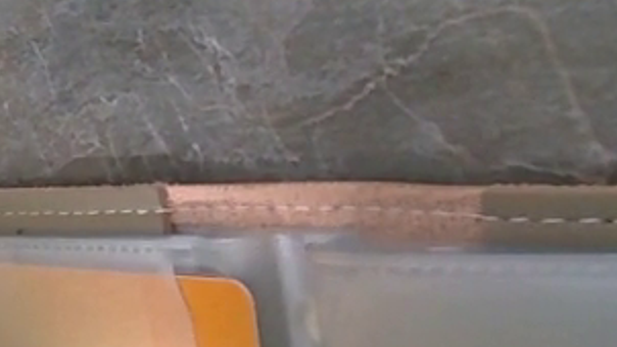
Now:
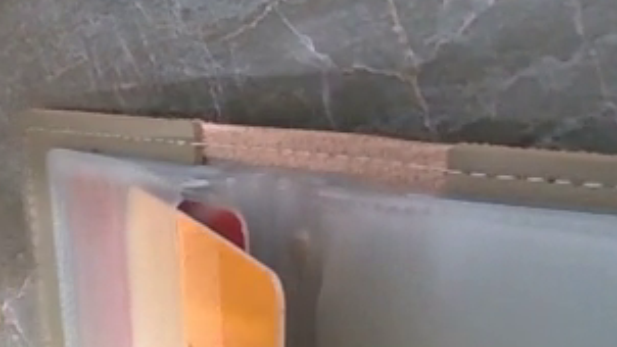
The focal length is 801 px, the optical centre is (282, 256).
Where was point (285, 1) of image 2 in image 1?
[396, 76]
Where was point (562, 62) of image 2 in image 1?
out of view
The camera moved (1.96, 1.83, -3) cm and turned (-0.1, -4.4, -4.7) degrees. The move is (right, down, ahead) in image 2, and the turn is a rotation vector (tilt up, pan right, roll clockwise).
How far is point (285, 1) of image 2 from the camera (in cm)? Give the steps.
In image 1: (396, 76)
Lens distortion: small
Without the rotation = (396, 76) rotated by (0.1, 4.4, 4.7) degrees = (474, 85)
Disparity in x = 474 - 285 = 189 px
Pixels from centre = 474 - 282 = 192 px
Depth = (focal length * move right - pixels from centre * move ahead) / disparity = (801 * 1.96 - 192 * (-3)) / 189 = (1569.96 - (-576)) / 189 = 2145.96 / 189 = 11.4 cm
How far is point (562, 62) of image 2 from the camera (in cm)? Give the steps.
In image 1: out of view, so can't triangulate
Depth ≈ 9.1 cm
